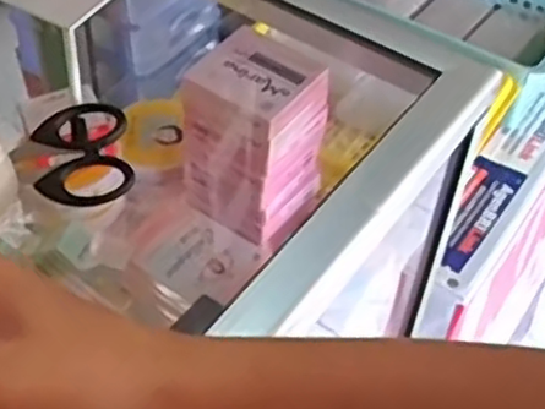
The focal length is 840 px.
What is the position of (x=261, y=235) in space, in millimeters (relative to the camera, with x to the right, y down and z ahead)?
(-8, 23, 639)

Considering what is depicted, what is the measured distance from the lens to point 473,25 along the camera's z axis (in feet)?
2.950

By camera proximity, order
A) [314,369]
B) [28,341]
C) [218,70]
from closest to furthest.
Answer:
1. [28,341]
2. [314,369]
3. [218,70]

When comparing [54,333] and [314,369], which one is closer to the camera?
[54,333]

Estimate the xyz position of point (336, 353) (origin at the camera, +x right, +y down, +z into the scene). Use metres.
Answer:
(0.026, 0.061, 0.346)

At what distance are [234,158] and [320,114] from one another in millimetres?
72

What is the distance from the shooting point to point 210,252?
633mm

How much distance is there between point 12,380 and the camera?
0.294m

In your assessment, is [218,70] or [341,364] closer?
[341,364]

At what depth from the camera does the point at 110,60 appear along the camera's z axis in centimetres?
76.5

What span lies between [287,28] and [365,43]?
0.063 m

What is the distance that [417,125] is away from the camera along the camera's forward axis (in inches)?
21.82

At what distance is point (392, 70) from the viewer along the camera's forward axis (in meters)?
0.534

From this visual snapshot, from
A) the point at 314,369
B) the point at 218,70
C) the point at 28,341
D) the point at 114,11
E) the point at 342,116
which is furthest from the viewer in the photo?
the point at 342,116

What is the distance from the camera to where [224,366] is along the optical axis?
0.325m

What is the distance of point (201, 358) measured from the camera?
12.83 inches

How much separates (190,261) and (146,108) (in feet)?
0.532

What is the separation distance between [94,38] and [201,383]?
50.5 cm

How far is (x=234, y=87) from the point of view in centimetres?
56.9

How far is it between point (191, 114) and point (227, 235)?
10.4cm

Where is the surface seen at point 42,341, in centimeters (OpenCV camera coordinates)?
(-8.2, 4.8, 30.1)

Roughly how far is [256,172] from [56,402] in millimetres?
328

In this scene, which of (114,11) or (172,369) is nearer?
(172,369)
